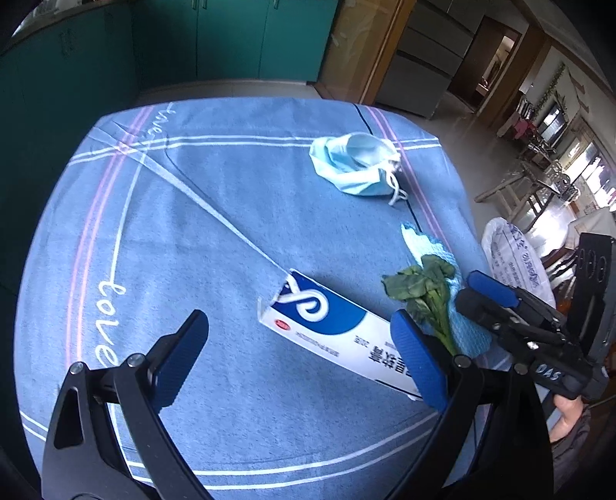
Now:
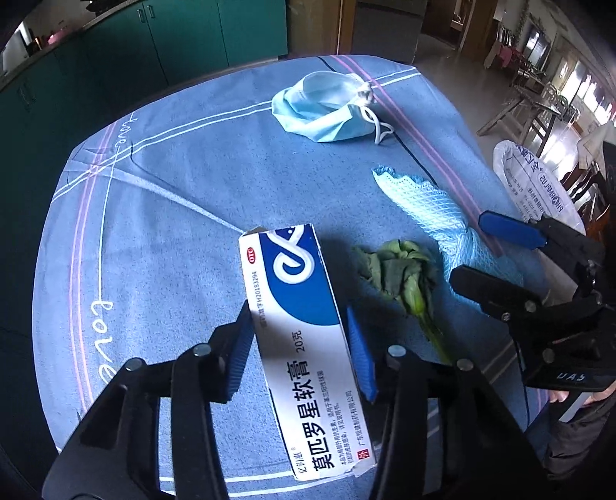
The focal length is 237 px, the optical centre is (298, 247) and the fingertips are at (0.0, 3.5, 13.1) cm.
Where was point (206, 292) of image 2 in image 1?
[225, 301]
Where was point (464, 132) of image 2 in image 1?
[464, 208]
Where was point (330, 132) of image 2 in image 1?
[355, 187]
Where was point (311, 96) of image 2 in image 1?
[349, 151]
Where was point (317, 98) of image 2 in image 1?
[353, 153]
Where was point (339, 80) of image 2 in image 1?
[376, 144]
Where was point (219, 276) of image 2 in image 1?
[240, 290]
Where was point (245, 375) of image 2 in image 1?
[248, 379]
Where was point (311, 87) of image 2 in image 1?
[351, 144]
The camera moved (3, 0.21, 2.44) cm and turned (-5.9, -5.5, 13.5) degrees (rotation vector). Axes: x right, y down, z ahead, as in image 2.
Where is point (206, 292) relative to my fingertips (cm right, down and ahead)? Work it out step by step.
Same point in image 1: (225, 301)
Lens distortion: small
Without the rotation = (225, 301) rotated by (5.9, 5.5, -13.5) degrees = (261, 287)
Parallax in x = 261 - 206 = 55 px
Pixels from centre = 261 - 298 = -37 px
Depth = (focal length * move right - pixels from centre * move ahead) / parallax = (237 * 3 - (-37) * 2.44) / 55 = (711 - (-90.28)) / 55 = 801.28 / 55 = 14.6 cm
Right of the camera: about -6.0 cm
Down from the camera: about 3.0 cm
Offset = (right, down, depth) - fingertips = (-6.0, 3.0, 14.6) - (0.0, 3.5, 13.1) = (-6.0, -0.5, 1.5) cm
If I closed now, would that point be between the fingertips? no
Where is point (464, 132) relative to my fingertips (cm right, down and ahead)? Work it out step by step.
Same point in image 1: (464, 208)
Lens distortion: too large to triangulate
Estimated depth: about 19.8 cm
Right of the camera: about 19.1 cm
Down from the camera: about -13.2 cm
Offset = (right, down, depth) - fingertips = (19.1, -13.2, 19.8) - (0.0, 3.5, 13.1) = (19.1, -16.7, 6.7) cm
If I closed now, would that point be between the fingertips? no
